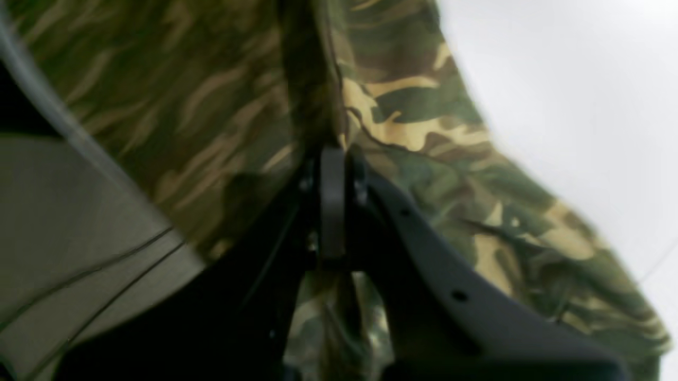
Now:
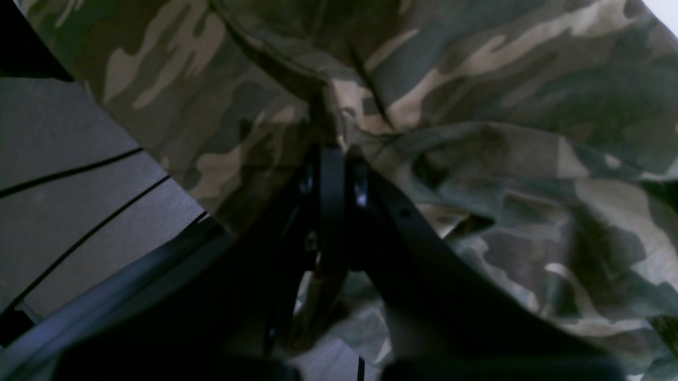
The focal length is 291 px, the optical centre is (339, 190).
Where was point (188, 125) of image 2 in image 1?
[205, 226]
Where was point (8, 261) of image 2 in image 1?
out of view
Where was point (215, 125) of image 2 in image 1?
[224, 226]
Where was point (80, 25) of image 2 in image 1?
[137, 158]
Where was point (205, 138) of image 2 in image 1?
[216, 235]
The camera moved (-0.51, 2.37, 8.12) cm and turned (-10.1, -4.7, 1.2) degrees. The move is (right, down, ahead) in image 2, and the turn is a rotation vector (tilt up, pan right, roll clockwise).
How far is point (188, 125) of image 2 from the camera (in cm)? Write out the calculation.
In image 1: (205, 226)
Lens distortion: small
Without the rotation = (205, 226) rotated by (10.1, 4.7, -1.2) degrees = (234, 177)
Shift in y = 177 - 125 = 52 px
Pixels from centre = 177 - 190 = -13 px
Depth = (focal length * move down - pixels from centre * move ahead) / shift = (291 * 2.37 - (-13) * 8.12) / 52 = (689.67 - (-105.56)) / 52 = 795.23 / 52 = 15.3 cm
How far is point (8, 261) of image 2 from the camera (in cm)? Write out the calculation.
In image 1: out of view, so can't triangulate
Estimated depth ≈ 102.9 cm
